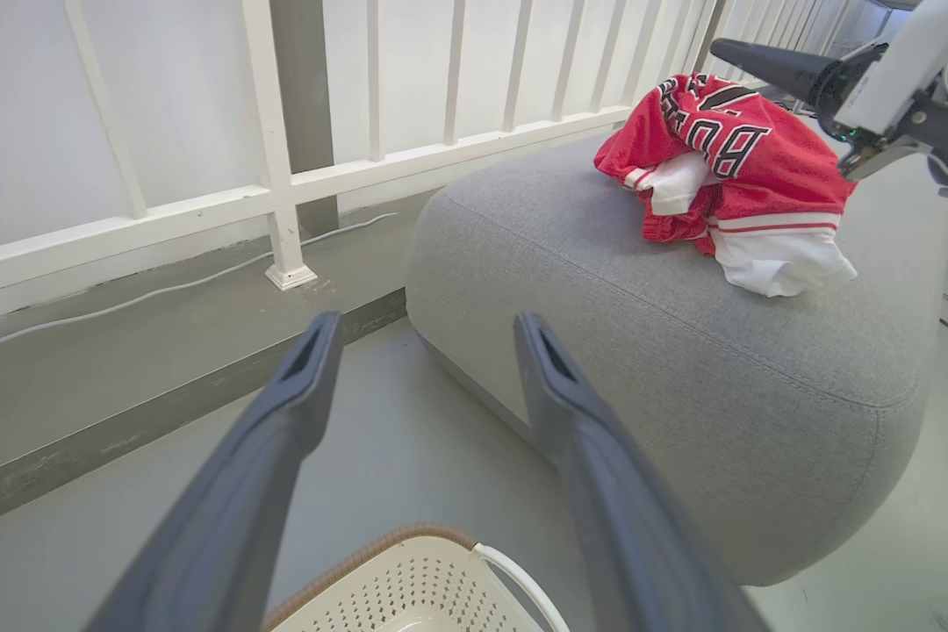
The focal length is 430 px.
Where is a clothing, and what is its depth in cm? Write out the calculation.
Pixel: (724, 163)
Endpoints: (624, 125), (834, 234)
Size in the image = sqrt((834 - 624)**2 + (234 - 125)**2) = 237 px
Actual size ~ 18.6 cm
Distance from the camera = focal length * actual size / size in the image = 430 * 18.6 / 237 = 33.7 cm
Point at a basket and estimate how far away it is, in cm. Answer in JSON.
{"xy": [416, 585], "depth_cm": 42.3}
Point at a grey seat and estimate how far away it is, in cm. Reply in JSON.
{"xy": [763, 389], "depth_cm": 32.4}
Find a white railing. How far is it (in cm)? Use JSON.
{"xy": [775, 23], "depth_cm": 200.0}
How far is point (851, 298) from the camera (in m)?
0.35
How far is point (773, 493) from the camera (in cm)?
32.7
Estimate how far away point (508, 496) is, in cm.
55.9
